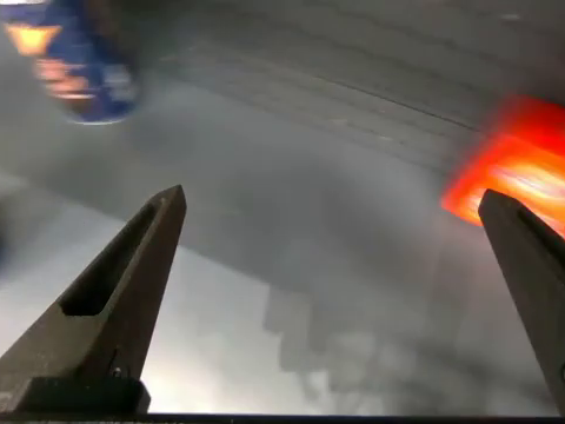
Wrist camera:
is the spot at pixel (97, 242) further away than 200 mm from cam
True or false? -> true
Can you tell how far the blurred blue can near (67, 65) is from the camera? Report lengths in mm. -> 290 mm
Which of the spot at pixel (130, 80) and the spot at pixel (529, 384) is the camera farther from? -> the spot at pixel (130, 80)
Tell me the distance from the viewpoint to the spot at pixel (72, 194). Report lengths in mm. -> 341 mm
